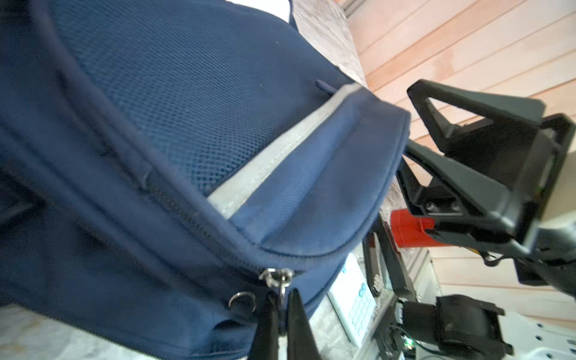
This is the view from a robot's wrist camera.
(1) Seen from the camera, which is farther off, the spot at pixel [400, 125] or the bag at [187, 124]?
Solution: the spot at pixel [400, 125]
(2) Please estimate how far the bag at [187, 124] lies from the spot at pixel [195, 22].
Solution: 6.5 centimeters
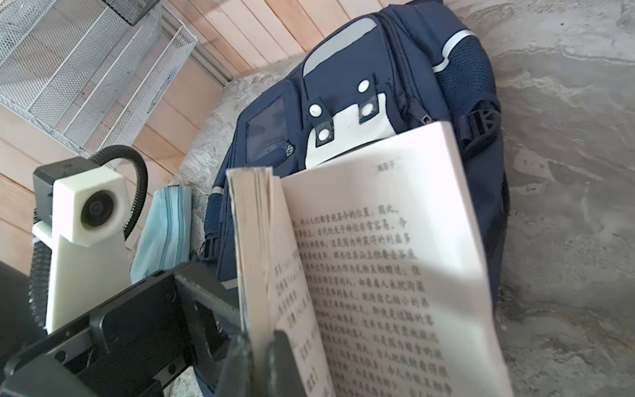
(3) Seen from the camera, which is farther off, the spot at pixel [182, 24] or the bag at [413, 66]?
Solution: the spot at pixel [182, 24]
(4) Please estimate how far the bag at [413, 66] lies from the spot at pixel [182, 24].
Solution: 56.2 centimeters
